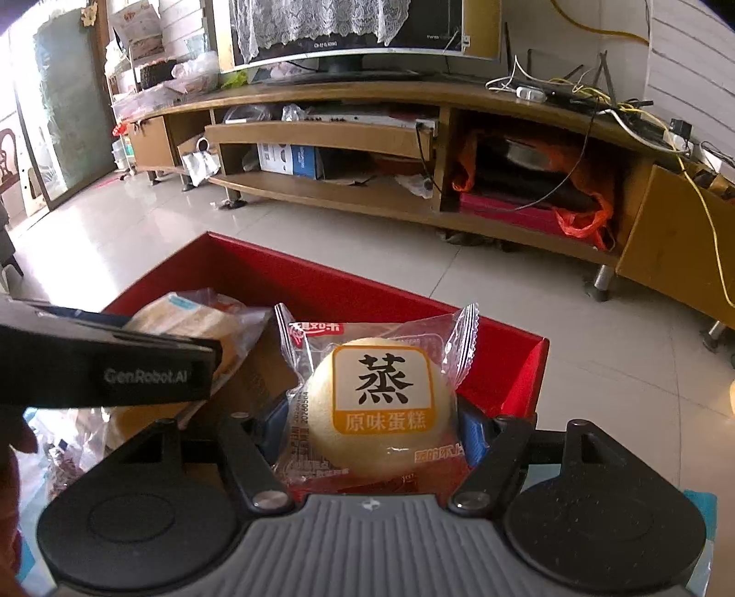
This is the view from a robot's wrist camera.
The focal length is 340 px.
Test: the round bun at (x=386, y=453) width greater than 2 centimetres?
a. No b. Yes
b. Yes

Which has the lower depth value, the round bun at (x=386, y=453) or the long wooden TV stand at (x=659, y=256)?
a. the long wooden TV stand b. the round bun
b. the round bun

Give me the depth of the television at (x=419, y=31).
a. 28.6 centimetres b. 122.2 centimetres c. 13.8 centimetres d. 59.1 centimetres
d. 59.1 centimetres

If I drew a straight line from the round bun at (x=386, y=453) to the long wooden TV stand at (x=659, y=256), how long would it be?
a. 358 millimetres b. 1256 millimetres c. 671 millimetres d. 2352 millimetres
c. 671 millimetres

